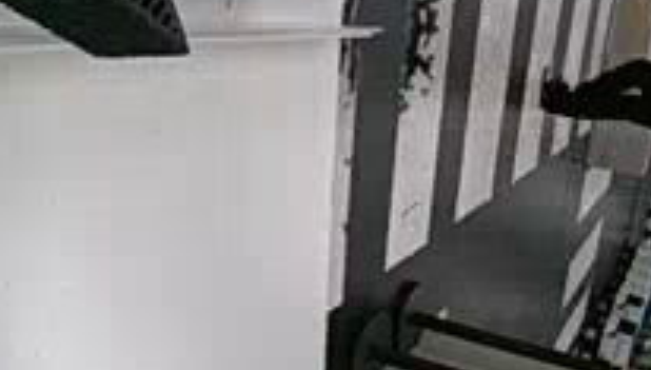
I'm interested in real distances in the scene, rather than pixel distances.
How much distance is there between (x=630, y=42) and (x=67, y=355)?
7059 millimetres

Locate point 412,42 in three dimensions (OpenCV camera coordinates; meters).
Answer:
(0.314, -0.503, 2.446)

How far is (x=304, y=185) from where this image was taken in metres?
0.573

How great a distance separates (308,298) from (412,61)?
77.60 inches

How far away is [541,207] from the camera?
4.911m

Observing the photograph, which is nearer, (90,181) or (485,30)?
(90,181)

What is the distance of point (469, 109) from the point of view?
310.3 cm

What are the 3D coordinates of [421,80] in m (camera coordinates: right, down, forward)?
(0.368, -0.391, 2.580)

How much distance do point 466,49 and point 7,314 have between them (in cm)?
274.9

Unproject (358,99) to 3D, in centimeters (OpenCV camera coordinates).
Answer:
(11.2, -26.8, 219.7)

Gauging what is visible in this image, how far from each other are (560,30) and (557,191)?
5.018 feet

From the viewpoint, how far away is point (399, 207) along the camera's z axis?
2.644 m

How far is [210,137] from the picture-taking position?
1.520 ft

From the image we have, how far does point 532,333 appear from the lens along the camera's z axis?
5.642 meters

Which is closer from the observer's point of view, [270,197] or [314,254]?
[270,197]

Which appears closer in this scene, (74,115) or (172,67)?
(74,115)

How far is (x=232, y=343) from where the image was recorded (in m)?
0.530

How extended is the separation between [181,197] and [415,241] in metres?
2.472

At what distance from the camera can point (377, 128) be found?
92.55 inches

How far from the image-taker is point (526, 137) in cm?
411.6

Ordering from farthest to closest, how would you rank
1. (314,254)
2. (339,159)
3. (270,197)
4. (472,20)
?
(472,20) → (339,159) → (314,254) → (270,197)

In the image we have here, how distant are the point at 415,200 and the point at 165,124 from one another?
2395 mm

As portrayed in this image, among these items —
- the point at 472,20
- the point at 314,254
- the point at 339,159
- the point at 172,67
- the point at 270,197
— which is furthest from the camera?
the point at 472,20
